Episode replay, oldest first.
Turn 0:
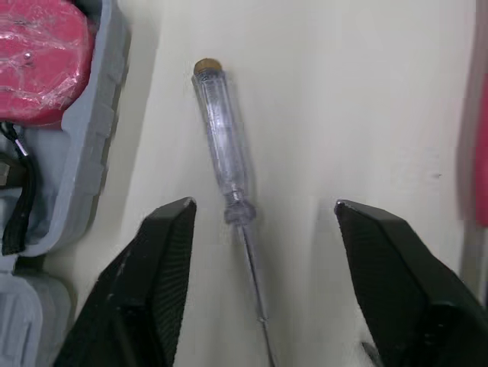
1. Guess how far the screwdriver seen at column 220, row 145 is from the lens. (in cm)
12.9 centimetres.
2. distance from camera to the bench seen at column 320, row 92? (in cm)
12.8 centimetres.
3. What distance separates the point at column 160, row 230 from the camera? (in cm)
7.3 centimetres.
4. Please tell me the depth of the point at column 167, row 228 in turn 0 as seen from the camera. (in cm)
7.5 centimetres.
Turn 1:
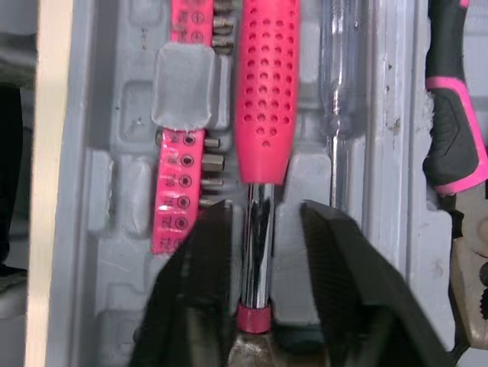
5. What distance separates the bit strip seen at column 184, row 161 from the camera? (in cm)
10.8 centimetres.
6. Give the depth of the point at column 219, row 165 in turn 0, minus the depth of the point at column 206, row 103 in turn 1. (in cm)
2.1 centimetres.
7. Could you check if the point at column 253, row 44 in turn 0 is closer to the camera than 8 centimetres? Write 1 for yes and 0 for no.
0
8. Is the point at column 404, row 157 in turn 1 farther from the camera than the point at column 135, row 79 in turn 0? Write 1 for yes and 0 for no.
0
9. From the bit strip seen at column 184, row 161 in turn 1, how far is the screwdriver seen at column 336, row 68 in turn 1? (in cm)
6.8 centimetres.
